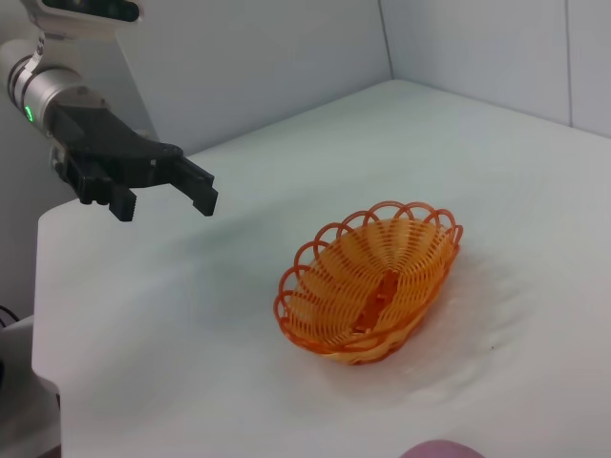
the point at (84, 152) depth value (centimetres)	42.3
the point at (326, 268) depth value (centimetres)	47.4
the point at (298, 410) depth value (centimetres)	37.7
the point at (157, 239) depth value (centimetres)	66.9
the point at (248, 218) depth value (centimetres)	65.0
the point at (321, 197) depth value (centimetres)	65.0
